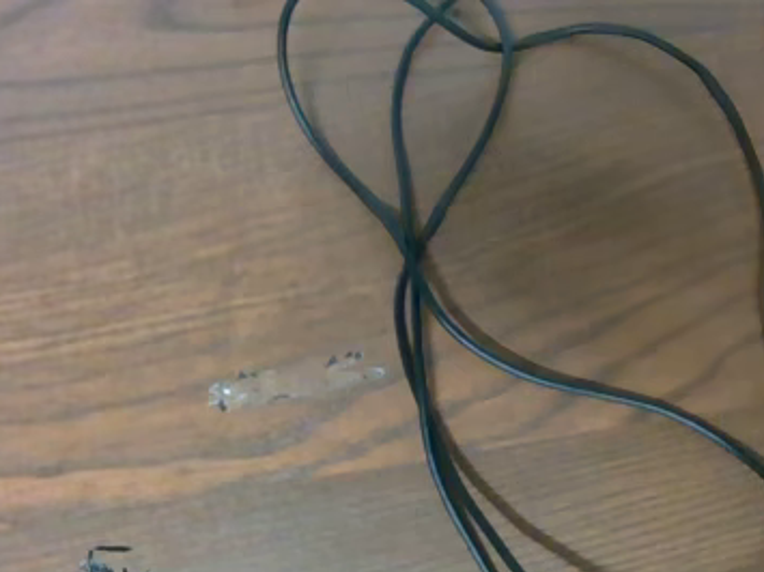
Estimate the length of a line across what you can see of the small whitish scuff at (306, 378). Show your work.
Actual span ~ 8.0 cm
Edges: (210, 396), (380, 365)
Span in the image = sqrt((380 - 210)**2 + (396 - 365)**2) = 173 px
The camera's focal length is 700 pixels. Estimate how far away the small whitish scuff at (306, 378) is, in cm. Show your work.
Distance from the camera = focal length * actual span / span in the image = 700 * 8.0 / 173 = 32.4 cm
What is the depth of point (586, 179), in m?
0.338
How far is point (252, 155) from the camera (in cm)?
34.9
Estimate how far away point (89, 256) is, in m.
0.342
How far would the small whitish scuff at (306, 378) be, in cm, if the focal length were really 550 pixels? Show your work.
Distance from the camera = focal length * actual span / span in the image = 550 * 8.0 / 173 = 25.4 cm
